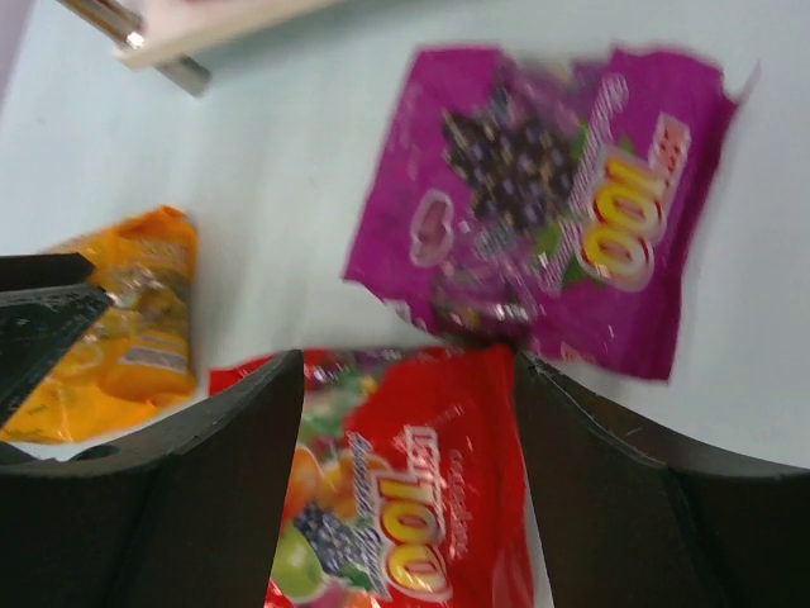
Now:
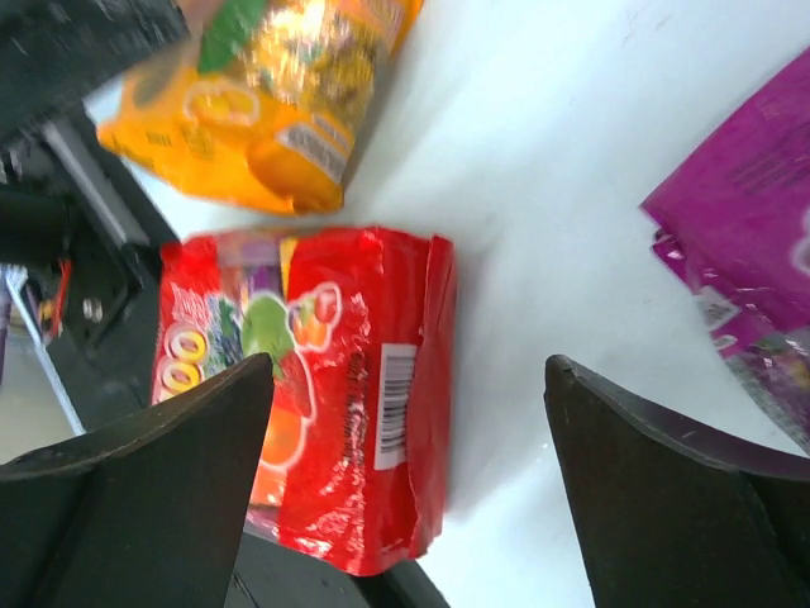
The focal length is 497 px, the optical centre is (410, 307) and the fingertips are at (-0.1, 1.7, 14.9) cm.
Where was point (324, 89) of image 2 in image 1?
[144, 318]
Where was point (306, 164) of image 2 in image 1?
[150, 369]
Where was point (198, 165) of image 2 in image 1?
[72, 412]
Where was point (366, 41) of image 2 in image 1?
[158, 275]
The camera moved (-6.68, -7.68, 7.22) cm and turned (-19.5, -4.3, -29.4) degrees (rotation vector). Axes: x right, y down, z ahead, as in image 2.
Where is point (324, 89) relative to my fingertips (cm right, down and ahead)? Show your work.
Match in image 1: (144, 318)
Lens distortion: small
Corrected for the turn = (144, 318) rotated by (19.5, 4.3, 29.4) degrees = (240, 19)
Shift in x = 240 - 324 = -84 px
Pixels from centre = 240 - 410 = -170 px
Depth = (focal length * move right - pixels from centre * move ahead) / shift = (497 * (-6.68) - (-170) * 7.22) / (-84) = (-3319.96 - (-1227.4)) / (-84) = -2092.56 / (-84) = 24.9 cm
Right of the camera = (x - centre x) * depth / focal length = (324 - 410) * 24.9 / 497 = -4.3 cm
Down from the camera = (y - centre y) * depth / focal length = (89 - 307) * 24.9 / 497 = -10.9 cm
Offset = (right, down, depth) - fingertips = (-4.3, -10.9, 24.9) - (-0.1, 1.7, 14.9) = (-4.2, -12.6, 10.0) cm
Between the fingers? no
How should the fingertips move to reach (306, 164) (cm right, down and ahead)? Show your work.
Match in image 1: (150, 369)
Lens distortion: small
Corrected for the turn = (150, 369) rotated by (19.5, 4.3, 29.4) degrees = (227, 75)
Shift in y = 75 - 164 = -89 px
Pixels from centre = 75 - 307 = -232 px
Depth = (focal length * move down - pixels from centre * move ahead) / shift = (497 * (-7.68) - (-232) * 7.22) / (-89) = (-3816.96 - (-1675.04)) / (-89) = -2141.92 / (-89) = 24.1 cm
Right of the camera = (x - centre x) * depth / focal length = (306 - 410) * 24.1 / 497 = -5.0 cm
Down from the camera = (y - centre y) * depth / focal length = (164 - 307) * 24.1 / 497 = -6.9 cm
Offset = (right, down, depth) - fingertips = (-5.0, -6.9, 24.1) - (-0.1, 1.7, 14.9) = (-4.9, -8.6, 9.2) cm
Between the fingers? no
